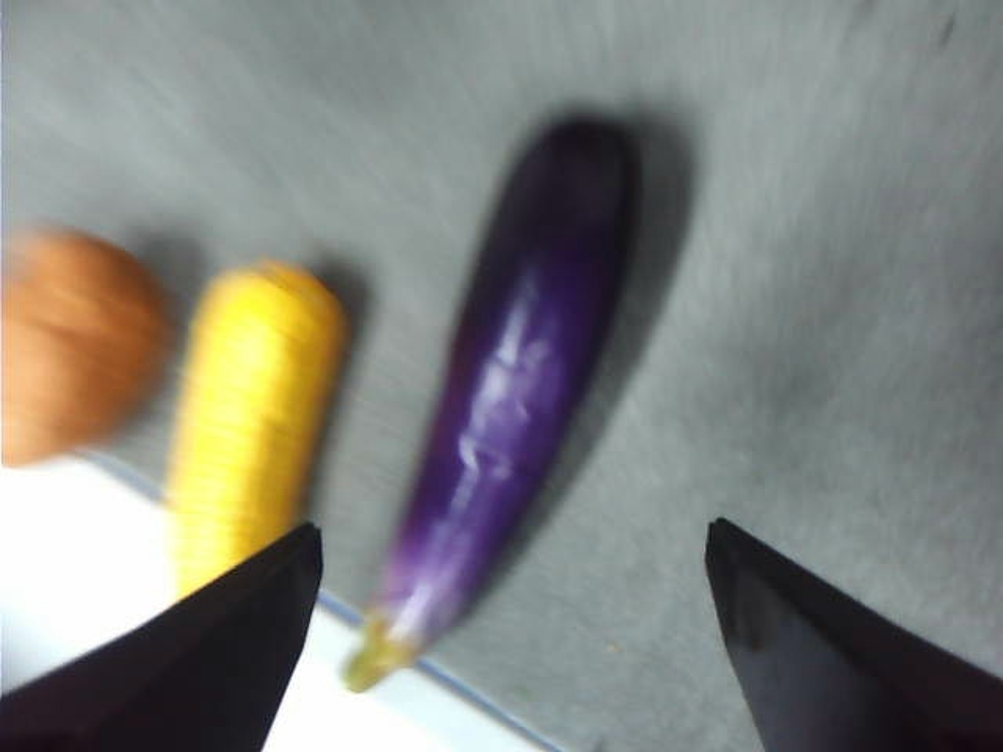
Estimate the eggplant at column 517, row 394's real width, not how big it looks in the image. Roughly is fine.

4 cm

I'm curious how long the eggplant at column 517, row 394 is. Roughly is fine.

18 cm

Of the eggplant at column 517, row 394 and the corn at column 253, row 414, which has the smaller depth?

the eggplant

